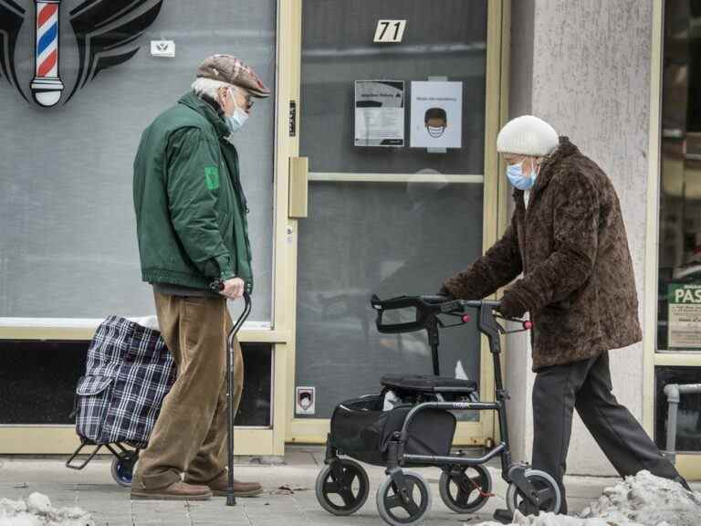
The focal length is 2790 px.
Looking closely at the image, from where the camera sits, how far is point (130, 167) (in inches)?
622

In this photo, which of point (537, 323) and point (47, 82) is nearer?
point (537, 323)

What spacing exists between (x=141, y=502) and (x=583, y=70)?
405 centimetres

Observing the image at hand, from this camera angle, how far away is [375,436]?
38.2ft

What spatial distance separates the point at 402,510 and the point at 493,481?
2.68 meters

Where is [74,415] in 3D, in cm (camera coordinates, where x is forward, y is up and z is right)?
(1370, -75, -136)

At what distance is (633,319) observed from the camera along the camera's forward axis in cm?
1213

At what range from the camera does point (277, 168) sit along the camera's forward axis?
15828mm

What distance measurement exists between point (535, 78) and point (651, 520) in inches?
186

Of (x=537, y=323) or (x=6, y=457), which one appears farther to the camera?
(x=6, y=457)

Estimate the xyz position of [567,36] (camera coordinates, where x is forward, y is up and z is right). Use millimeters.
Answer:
(15203, 1230, 1181)

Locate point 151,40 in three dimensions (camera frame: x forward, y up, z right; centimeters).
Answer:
(1575, 125, -113)

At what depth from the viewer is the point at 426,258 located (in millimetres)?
16547

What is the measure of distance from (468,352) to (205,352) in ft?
14.0

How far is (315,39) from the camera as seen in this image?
53.5 ft

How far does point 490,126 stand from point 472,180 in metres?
0.35

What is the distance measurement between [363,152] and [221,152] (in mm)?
3644

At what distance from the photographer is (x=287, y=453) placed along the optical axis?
635 inches

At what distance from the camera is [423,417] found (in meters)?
11.8

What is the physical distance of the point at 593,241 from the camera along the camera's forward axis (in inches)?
456
